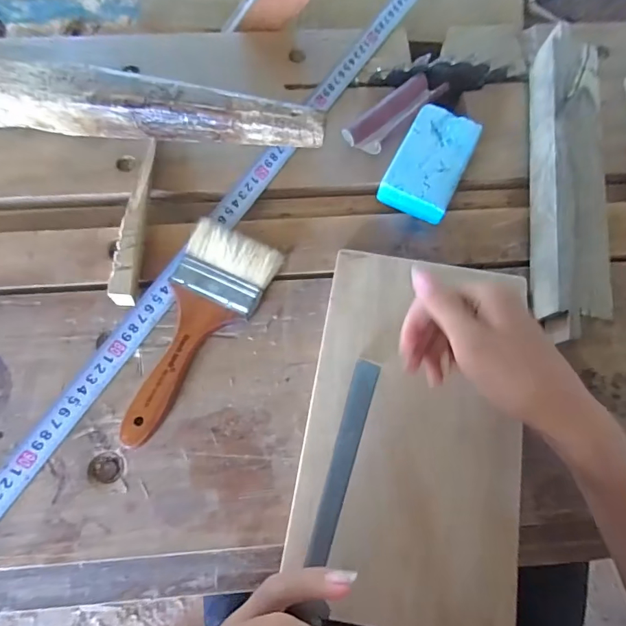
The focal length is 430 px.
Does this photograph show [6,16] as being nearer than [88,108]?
No

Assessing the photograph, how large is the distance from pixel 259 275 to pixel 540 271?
23.2 cm

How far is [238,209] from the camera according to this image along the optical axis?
1.268 ft

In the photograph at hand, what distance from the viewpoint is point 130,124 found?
1.221 ft

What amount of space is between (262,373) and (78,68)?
0.305 metres

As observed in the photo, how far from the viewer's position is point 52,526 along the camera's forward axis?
30.1cm

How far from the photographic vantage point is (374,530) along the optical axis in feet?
0.978

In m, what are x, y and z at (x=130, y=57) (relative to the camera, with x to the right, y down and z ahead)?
(-0.186, -0.260, 0.435)

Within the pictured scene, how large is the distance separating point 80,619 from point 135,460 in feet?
3.468

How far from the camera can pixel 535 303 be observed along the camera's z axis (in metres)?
0.350

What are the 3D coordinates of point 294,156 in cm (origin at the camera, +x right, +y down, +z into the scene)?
(-1.8, -14.9, 40.7)

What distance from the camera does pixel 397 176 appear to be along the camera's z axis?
37.1 cm

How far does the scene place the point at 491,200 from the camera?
423mm

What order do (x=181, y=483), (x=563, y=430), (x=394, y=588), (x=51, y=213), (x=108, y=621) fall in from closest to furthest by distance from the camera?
1. (x=563, y=430)
2. (x=394, y=588)
3. (x=181, y=483)
4. (x=51, y=213)
5. (x=108, y=621)

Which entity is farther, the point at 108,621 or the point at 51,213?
the point at 108,621

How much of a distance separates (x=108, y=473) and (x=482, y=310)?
0.951 ft

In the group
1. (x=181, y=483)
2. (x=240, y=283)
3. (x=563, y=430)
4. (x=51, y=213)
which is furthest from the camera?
(x=51, y=213)

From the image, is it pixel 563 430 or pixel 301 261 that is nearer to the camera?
pixel 563 430

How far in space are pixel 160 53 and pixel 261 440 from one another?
39.9 centimetres

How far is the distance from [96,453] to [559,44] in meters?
0.540

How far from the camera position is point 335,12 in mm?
508

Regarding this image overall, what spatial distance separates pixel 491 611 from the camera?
28.8cm

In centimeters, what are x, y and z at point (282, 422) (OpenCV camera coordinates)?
(-2.4, 8.5, 33.2)
